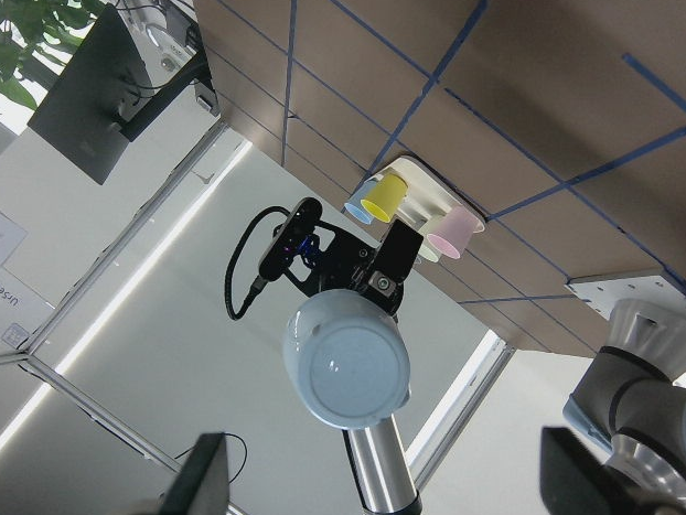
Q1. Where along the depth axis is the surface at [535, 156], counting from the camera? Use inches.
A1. 27.9 in

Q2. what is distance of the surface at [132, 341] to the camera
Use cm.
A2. 256.0 cm

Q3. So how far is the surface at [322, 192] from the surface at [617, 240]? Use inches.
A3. 38.2 in

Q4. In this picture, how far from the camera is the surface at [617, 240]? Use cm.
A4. 75.5 cm

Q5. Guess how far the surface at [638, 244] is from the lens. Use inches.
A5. 28.6 in

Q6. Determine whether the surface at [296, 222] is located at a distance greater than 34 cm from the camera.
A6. yes

